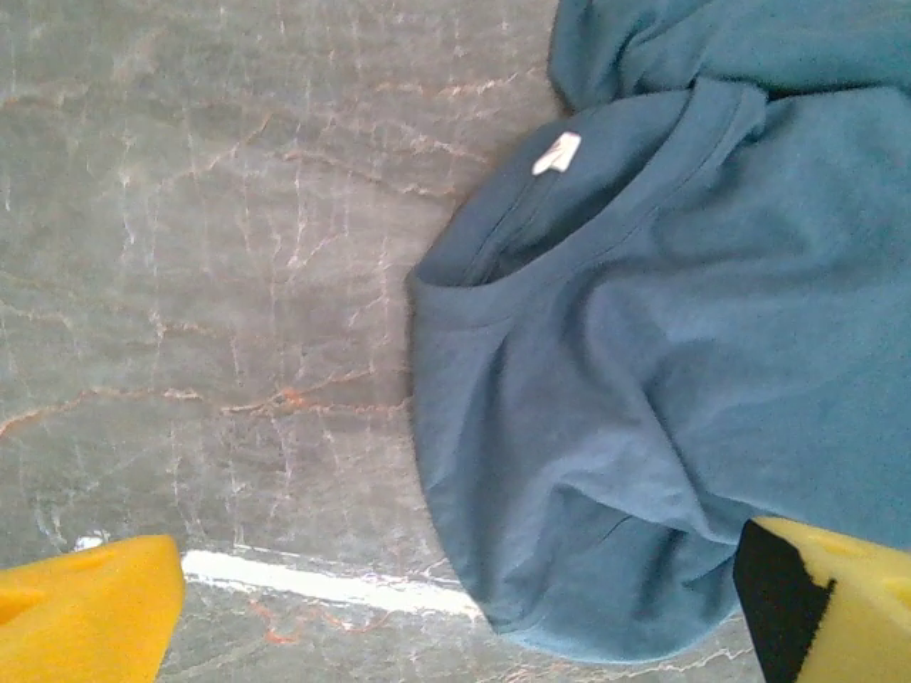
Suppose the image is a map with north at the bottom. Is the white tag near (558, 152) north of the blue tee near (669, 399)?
no
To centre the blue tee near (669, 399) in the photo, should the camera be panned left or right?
right
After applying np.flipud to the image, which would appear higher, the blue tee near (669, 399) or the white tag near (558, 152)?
the blue tee
